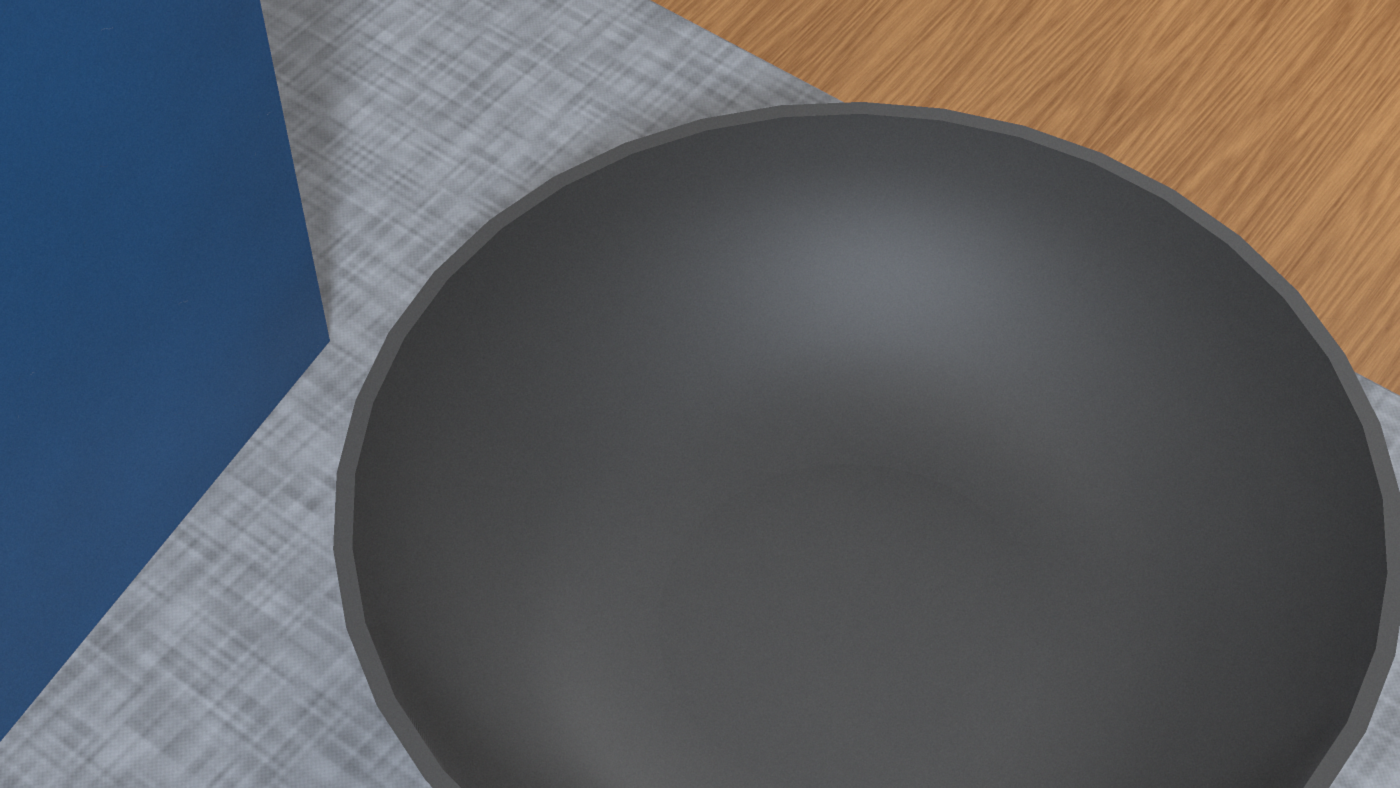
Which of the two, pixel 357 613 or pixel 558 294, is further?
pixel 558 294

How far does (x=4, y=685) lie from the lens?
15.74 inches

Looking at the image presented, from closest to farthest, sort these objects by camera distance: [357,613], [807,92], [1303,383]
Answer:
[357,613], [1303,383], [807,92]

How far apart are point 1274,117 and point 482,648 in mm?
1421

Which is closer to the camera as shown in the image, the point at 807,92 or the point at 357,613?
the point at 357,613

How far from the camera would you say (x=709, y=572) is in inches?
16.57

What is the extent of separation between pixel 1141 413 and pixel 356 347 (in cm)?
14.8

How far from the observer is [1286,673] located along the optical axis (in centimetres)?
38.5

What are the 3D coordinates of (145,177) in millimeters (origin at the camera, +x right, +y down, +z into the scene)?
(-88, -34, 378)

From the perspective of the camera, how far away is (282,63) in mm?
504

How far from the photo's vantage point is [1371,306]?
1616 mm

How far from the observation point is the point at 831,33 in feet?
5.833

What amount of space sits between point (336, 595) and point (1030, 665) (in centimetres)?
12.2

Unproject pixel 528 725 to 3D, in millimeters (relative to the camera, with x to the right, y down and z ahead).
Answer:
(-28, 54, 392)

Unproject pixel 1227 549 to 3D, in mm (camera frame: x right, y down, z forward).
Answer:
(90, 27, 409)

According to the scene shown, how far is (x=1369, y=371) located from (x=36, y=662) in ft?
4.275

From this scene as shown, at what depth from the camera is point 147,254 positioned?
38.7cm

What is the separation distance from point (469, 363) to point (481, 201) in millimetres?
72

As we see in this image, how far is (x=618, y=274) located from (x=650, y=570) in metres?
0.055

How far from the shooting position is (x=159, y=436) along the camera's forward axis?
1.357 ft

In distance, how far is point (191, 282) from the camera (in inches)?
15.87

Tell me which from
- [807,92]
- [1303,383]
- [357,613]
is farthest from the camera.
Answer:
[807,92]

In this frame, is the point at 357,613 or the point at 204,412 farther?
the point at 204,412
